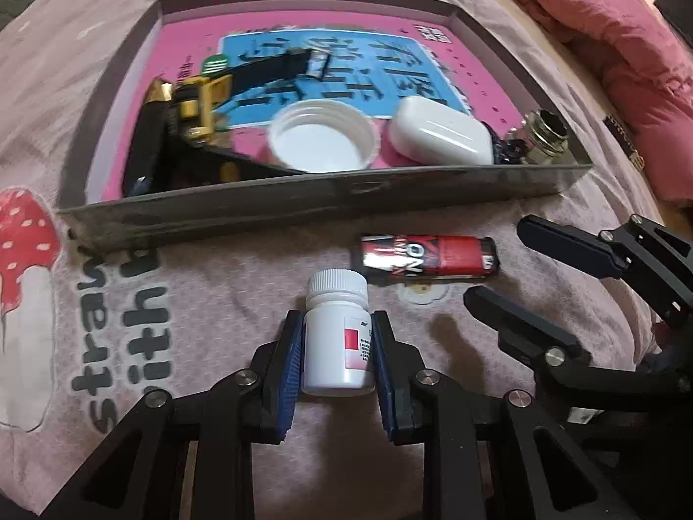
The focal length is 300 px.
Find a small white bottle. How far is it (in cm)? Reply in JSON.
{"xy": [338, 337], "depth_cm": 10.0}
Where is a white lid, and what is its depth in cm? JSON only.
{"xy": [323, 141], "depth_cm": 14.5}
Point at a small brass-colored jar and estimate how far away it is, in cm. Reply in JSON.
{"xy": [547, 135], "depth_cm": 14.6}
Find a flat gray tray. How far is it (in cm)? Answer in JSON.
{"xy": [325, 197], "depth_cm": 11.8}
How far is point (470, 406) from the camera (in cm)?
6.5
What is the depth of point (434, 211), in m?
0.16
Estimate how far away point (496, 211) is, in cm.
16.3
